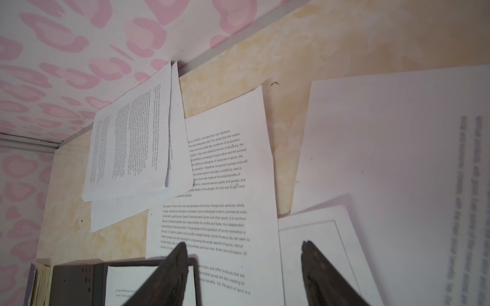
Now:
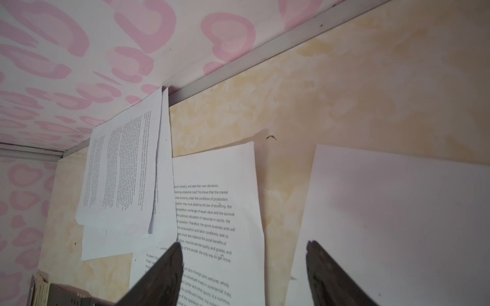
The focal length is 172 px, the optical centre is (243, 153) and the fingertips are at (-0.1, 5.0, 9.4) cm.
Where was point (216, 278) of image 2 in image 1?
[233, 203]
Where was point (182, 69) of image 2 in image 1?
[190, 43]
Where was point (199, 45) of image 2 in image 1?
[208, 17]
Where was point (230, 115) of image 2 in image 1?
[238, 73]
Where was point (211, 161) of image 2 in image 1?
[223, 113]
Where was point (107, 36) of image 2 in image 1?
[128, 7]
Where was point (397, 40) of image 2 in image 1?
out of view
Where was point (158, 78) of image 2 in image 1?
[168, 52]
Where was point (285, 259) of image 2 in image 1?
[290, 172]
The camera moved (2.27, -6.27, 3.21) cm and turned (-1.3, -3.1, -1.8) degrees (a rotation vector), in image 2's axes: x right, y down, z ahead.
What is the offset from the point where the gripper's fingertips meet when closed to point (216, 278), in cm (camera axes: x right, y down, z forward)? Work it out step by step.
Same point in image 1: (233, 203)
Lens distortion: small
With the camera's turn undone = (233, 203) rotated by (1.3, 3.1, 1.8) degrees = (241, 199)
Parallax in y = 199 - 278 = -79 px
Pixels from centre = 199 - 153 = 46 px
Depth = (focal length × move down - pixels from centre × move ahead) / parallax = (172 × (-6.27) - 46 × 3.21) / (-79) = (-1078.44 - 147.66) / (-79) = -1226.1 / (-79) = 15.5 cm
Right of the camera ≈ -2.4 cm
Down from the camera ≈ 10.6 cm
Offset = (right, down, depth) - fingertips = (-2.4, 10.6, 15.5) - (-0.1, 5.0, 9.4) = (-2.3, 5.6, 6.1) cm
Between the fingers? no
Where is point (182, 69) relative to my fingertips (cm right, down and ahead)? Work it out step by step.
Same point in image 1: (190, 43)
Lens distortion: small
With the camera's turn undone = (190, 43) rotated by (1.3, 3.1, 1.8) degrees = (203, 38)
Parallax in y = 38 - 69 = -31 px
Pixels from centre = 38 - 153 = -115 px
Depth = (focal length × move down - pixels from centre × move ahead) / parallax = (172 × (-6.27) - (-115) × 3.21) / (-31) = (-1078.44 - (-369.15)) / (-31) = -709.29 / (-31) = 22.9 cm
Right of the camera ≈ -8.2 cm
Down from the camera ≈ -10.5 cm
Offset = (right, down, depth) - fingertips = (-8.2, -10.5, 22.9) - (-0.1, 5.0, 9.4) = (-8.1, -15.5, 13.5) cm
Between the fingers? no
